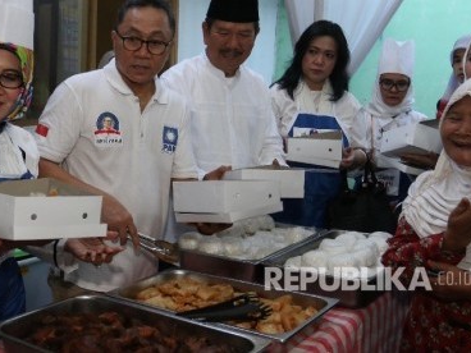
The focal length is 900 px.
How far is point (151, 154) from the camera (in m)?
2.248
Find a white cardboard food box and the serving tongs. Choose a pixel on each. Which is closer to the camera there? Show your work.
White cardboard food box: at (33, 210), depth: about 161.8 cm
Serving tongs: at (231, 310), depth: about 183.9 cm
Comparison: 161.8 < 183.9
Answer: white cardboard food box
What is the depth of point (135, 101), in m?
2.231
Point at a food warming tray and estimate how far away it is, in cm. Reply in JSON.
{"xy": [241, 288], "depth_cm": 199.5}
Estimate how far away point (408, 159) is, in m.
2.449
